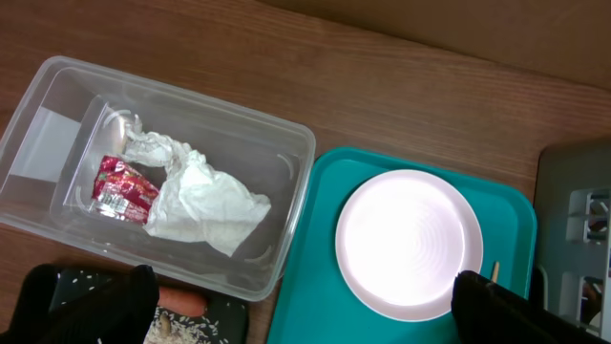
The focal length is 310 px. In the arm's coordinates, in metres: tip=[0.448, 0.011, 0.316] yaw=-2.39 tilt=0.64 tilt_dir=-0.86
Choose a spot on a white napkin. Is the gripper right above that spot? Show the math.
White napkin: pixel (206, 209)
Going straight down, the gripper lands at: (296, 242)
Offset right in the picture ≈ -0.110 m
Offset up in the picture ≈ 0.039 m
Picture right, in the arm's axes = (cos(yaw), sin(yaw)) = (cos(-2.39), sin(-2.39)) = (-0.731, -0.683)
Picture up, in the arm's axes = (-sin(yaw), cos(yaw)) = (0.683, -0.731)
Move = offset right · picture right + offset up · picture up = -0.110 · (-0.731, -0.683) + 0.039 · (0.683, -0.731) = (0.107, 0.047) m
New position = tip + move = (0.448, 0.011) + (0.107, 0.047) = (0.555, 0.058) m
Length of the move = √(0.107² + 0.047²) = 0.117 m
Lined up (within 0.02 m)? 0.117 ≥ 0.02, so no
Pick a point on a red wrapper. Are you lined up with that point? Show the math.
Red wrapper: pixel (124, 195)
Going straight down, the gripper lands at: (296, 242)
Offset right in the picture ≈ -0.214 m
Offset up in the picture ≈ 0.055 m
Picture right, in the arm's axes = (cos(yaw), sin(yaw)) = (cos(-2.39), sin(-2.39)) = (-0.731, -0.683)
Picture up, in the arm's axes = (-sin(yaw), cos(yaw)) = (0.683, -0.731)
Move = offset right · picture right + offset up · picture up = -0.214 · (-0.731, -0.683) + 0.055 · (0.683, -0.731) = (0.194, 0.106) m
New position = tip + move = (0.448, 0.011) + (0.194, 0.106) = (0.642, 0.117) m
Length of the move = √(0.194² + 0.106²) = 0.221 m
Lined up (within 0.02 m)? 0.221 ≥ 0.02, so no
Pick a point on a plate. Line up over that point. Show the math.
Plate: pixel (408, 234)
Going straight down, the gripper lands at: (296, 242)
Offset right in the picture ≈ 0.145 m
Offset up in the picture ≈ 0.012 m
Picture right, in the arm's axes = (cos(yaw), sin(yaw)) = (cos(-2.39), sin(-2.39)) = (-0.731, -0.683)
Picture up, in the arm's axes = (-sin(yaw), cos(yaw)) = (0.683, -0.731)
Move = offset right · picture right + offset up · picture up = 0.145 · (-0.731, -0.683) + 0.012 · (0.683, -0.731) = (-0.098, -0.108) m
New position = tip + move = (0.448, 0.011) + (-0.098, -0.108) = (0.350, -0.097) m
Length of the move = √((-0.098)² + (-0.108)²) = 0.146 m
Lined up already (within 0.02 m)? 0.146 ≥ 0.02, so no
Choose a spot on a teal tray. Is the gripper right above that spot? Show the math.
Teal tray: pixel (321, 315)
Going straight down, the gripper lands at: (296, 242)
Offset right in the picture ≈ 0.033 m
Offset up in the picture ≈ -0.091 m
Picture right, in the arm's axes = (cos(yaw), sin(yaw)) = (cos(-2.39), sin(-2.39)) = (-0.731, -0.683)
Picture up, in the arm's axes = (-sin(yaw), cos(yaw)) = (0.683, -0.731)
Move = offset right · picture right + offset up · picture up = 0.033 · (-0.731, -0.683) + (-0.091) · (0.683, -0.731) = (-0.086, 0.044) m
New position = tip + move = (0.448, 0.011) + (-0.086, 0.044) = (0.362, 0.055) m
Length of the move = √((-0.086)² + 0.044²) = 0.097 m
Lined up (within 0.02 m)? 0.097 ≥ 0.02, so no
